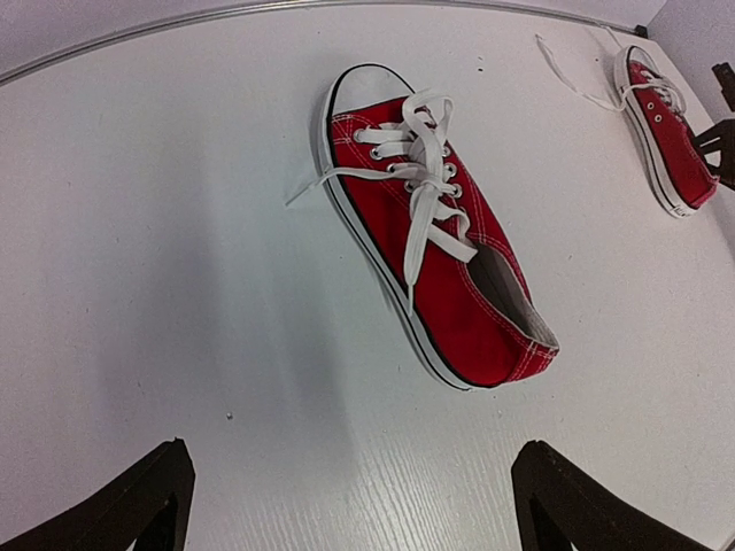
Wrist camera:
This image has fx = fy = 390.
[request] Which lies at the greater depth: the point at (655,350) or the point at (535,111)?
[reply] point at (535,111)
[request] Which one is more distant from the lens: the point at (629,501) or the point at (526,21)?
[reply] point at (526,21)
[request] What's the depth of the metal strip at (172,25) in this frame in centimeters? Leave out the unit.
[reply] 33.1
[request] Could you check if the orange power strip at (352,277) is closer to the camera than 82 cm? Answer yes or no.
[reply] Not in the image
